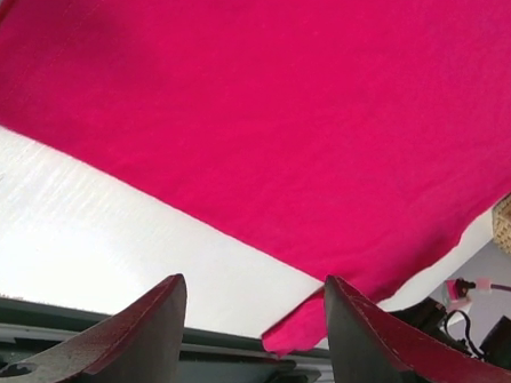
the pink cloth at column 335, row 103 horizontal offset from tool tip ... 4.8 cm right
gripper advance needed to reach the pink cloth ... 14.7 cm
